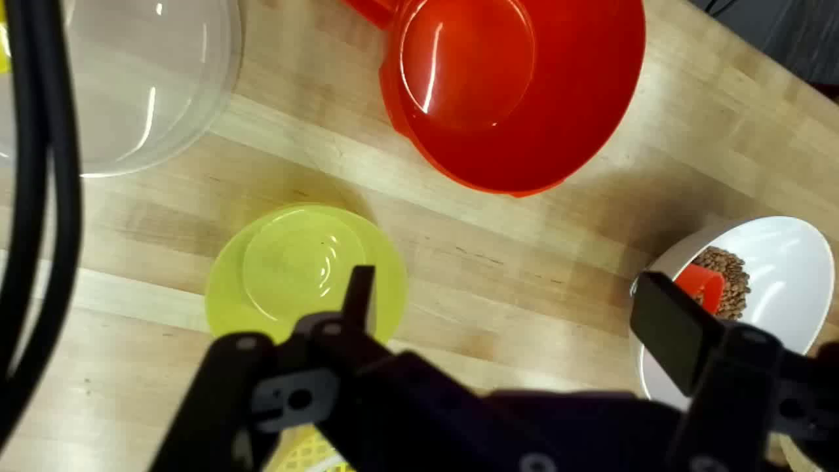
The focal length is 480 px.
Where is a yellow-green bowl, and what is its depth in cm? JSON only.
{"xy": [295, 255], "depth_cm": 32.2}
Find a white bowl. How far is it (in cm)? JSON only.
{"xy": [796, 261], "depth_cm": 39.9}
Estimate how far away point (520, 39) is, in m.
0.312
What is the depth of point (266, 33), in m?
0.272
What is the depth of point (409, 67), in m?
0.299
